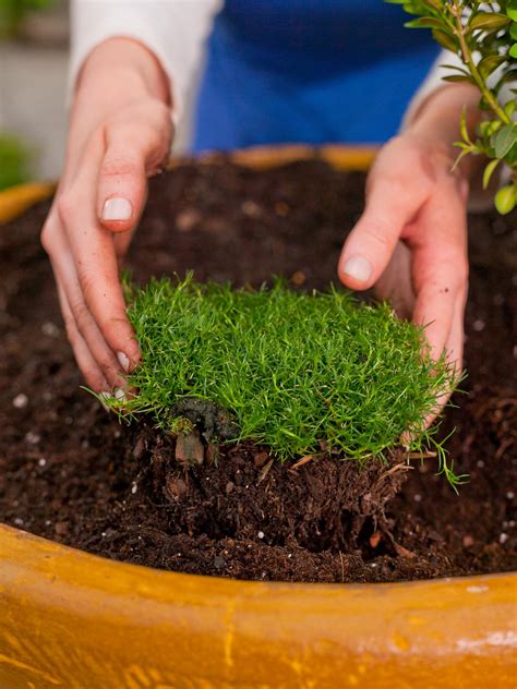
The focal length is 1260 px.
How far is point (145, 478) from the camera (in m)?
0.562
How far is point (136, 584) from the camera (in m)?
0.465
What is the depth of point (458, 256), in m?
0.611
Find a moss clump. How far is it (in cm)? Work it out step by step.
Location: (285, 365)
Edges: (137, 336), (448, 388)
Span in pixels = √((448 - 137)² + (388 - 336)²) = 315 px
Real span ≈ 13.5 cm
Distance from the camera = focal length · real span / span in pixels = 1260 · 13.5 / 315 = 54.0 cm
